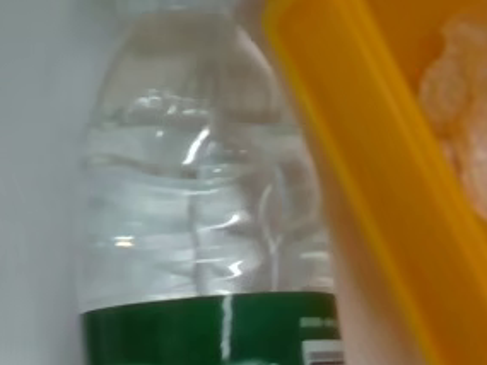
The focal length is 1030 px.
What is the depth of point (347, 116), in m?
0.257
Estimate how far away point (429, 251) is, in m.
0.245
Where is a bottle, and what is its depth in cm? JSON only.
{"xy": [207, 280], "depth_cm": 20.9}
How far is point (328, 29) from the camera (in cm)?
25.2
